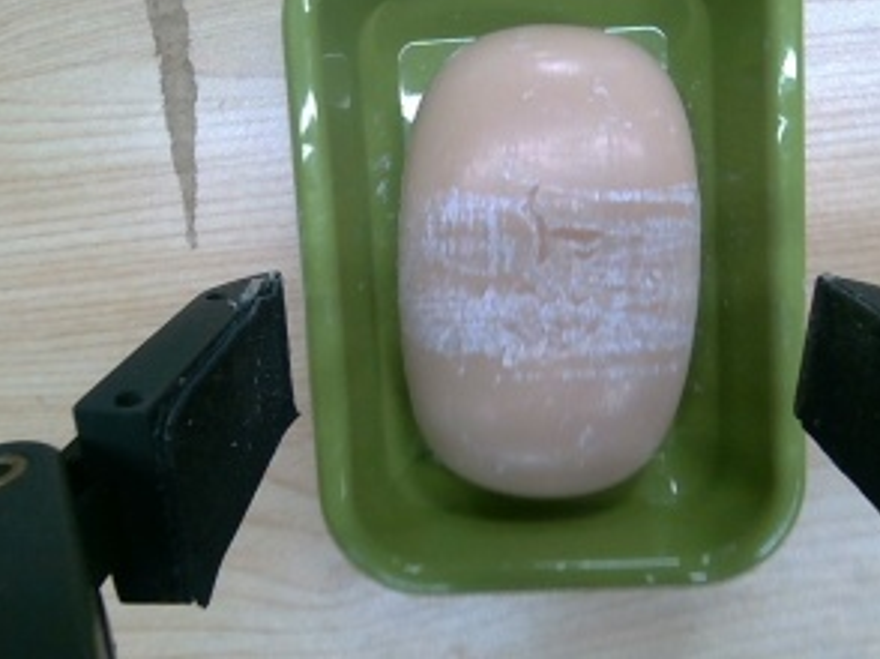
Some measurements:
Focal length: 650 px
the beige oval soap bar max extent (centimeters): 9.0
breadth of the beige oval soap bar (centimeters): 5.6
